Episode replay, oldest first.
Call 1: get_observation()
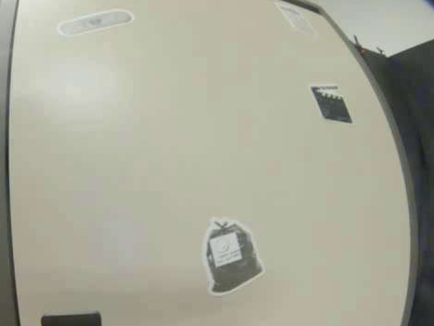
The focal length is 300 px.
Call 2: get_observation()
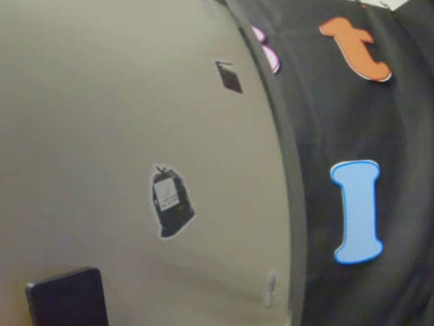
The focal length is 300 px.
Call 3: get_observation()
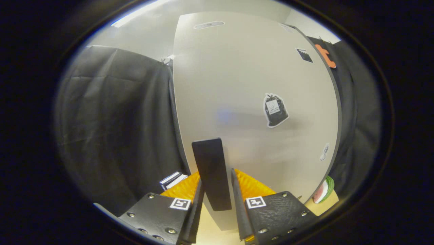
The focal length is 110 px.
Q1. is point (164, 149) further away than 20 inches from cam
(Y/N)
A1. Y.

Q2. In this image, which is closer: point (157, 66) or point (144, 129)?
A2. point (144, 129)

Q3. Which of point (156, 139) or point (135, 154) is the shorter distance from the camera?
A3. point (135, 154)

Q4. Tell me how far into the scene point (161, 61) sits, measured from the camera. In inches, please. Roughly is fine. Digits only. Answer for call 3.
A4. 35

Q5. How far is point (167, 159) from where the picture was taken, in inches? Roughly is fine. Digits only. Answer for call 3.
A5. 31

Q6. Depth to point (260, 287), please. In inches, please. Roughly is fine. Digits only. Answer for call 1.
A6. 7

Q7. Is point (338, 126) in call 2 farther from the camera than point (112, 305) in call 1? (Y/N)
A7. Y.

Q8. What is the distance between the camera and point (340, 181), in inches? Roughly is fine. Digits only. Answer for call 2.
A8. 35

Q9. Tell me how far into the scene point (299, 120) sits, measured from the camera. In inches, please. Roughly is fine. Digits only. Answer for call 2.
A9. 37

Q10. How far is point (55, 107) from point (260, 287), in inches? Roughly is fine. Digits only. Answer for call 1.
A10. 8

